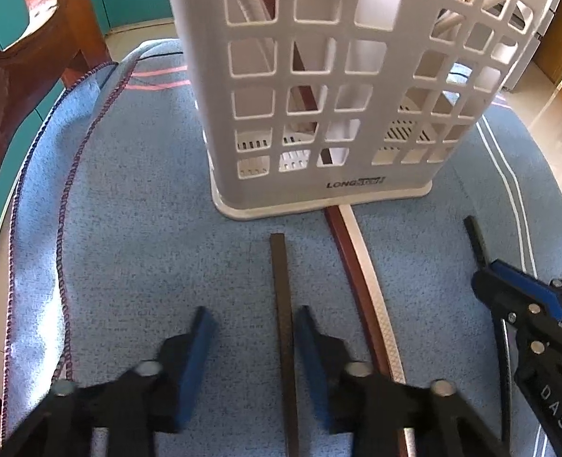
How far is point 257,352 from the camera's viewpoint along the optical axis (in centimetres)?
11.7

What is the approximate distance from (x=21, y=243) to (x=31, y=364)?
0.237ft

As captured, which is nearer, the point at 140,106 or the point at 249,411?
the point at 249,411

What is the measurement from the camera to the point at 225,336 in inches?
4.68

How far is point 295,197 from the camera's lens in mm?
146

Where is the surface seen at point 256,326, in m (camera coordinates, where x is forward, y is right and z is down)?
(0.123, -0.010, 0.043)

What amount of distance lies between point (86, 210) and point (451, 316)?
20.9 centimetres

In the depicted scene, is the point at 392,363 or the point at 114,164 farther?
the point at 114,164

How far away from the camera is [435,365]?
12.0 centimetres

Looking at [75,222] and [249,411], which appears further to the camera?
[75,222]

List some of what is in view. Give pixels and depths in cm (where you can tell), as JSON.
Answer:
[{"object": "blue cloth", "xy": [133, 247], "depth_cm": 13.1}, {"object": "brown chopstick", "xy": [283, 317], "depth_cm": 12.4}, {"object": "white basket", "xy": [335, 59]}]

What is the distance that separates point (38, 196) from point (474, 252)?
0.270 metres

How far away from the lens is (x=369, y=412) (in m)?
0.061

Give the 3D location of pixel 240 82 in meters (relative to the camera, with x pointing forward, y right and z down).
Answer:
(0.083, -0.012, -0.047)

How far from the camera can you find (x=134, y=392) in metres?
0.062

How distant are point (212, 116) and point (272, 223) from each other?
0.220ft

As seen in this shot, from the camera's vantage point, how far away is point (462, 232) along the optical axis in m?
0.152

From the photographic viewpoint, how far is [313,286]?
134 mm
